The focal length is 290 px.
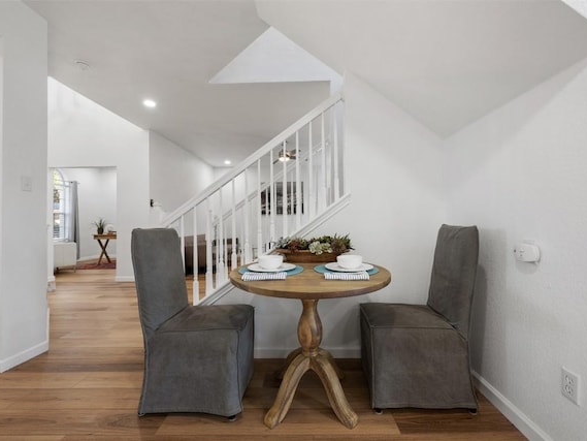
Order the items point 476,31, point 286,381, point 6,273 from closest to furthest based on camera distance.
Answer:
point 476,31, point 286,381, point 6,273

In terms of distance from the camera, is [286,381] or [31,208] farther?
[31,208]

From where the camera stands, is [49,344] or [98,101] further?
[98,101]

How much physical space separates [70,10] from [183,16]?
2.73ft

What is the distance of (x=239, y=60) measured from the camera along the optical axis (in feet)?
11.0

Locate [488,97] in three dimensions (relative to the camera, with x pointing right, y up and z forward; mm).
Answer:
(1048, 658, 1533)

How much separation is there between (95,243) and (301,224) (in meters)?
7.61

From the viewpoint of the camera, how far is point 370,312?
5.62ft

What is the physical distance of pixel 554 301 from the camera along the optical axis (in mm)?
1178

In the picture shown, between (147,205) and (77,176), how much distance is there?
173 inches

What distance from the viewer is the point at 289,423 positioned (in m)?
1.44

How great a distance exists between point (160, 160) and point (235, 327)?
15.4 ft

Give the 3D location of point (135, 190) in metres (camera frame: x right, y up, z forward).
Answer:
(-2.62, 0.50, 4.98)

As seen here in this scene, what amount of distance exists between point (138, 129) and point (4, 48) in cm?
310

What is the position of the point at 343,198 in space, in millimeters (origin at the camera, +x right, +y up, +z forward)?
(372, 161, 2164)

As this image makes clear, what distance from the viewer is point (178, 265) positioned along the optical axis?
185 cm

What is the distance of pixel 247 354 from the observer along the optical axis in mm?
1689

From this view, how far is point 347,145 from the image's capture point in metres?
2.21

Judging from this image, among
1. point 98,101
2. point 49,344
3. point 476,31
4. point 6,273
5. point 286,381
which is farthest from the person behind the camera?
point 98,101

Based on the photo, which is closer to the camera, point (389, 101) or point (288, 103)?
point (389, 101)

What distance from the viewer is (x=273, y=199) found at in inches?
93.0

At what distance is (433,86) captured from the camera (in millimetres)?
1733

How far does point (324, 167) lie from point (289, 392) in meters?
1.51
